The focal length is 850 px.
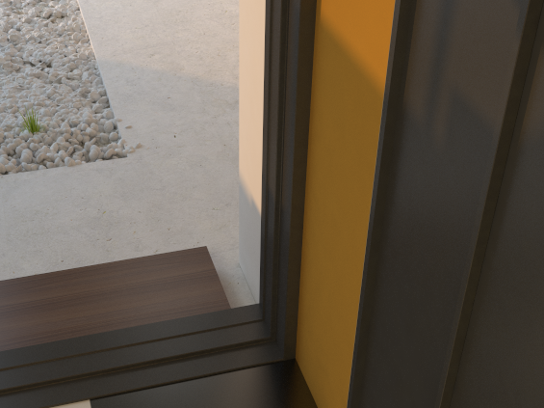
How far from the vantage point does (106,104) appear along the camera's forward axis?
3931 mm

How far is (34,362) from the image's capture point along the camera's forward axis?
2.33 m

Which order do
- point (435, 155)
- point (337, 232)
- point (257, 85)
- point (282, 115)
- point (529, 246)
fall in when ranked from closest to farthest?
point (529, 246) < point (435, 155) < point (337, 232) < point (282, 115) < point (257, 85)

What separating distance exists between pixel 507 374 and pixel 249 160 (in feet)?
4.61

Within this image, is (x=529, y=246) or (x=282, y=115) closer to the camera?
(x=529, y=246)

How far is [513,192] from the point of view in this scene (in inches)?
47.2

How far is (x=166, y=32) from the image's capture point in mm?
4480

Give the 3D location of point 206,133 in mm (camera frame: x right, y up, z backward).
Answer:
(-282, 300, -3657)

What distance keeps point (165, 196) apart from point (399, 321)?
175 cm

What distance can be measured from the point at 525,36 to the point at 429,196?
0.42m

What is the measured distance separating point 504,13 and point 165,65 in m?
3.15

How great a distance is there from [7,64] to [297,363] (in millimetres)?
2475

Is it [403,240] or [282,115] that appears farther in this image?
[282,115]

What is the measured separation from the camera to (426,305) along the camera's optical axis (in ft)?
5.05

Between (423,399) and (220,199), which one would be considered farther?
(220,199)

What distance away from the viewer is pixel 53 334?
2.50 meters

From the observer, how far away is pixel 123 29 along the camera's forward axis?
14.8ft

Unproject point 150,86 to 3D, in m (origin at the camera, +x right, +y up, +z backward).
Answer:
(-0.57, 0.55, -3.99)

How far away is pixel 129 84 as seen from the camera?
4.00 metres

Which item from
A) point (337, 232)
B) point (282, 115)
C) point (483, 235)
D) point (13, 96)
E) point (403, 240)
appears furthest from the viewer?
point (13, 96)

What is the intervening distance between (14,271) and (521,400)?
6.73 ft

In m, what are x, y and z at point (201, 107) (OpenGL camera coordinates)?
(-0.32, 0.43, -3.84)

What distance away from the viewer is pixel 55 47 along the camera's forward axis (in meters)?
4.35
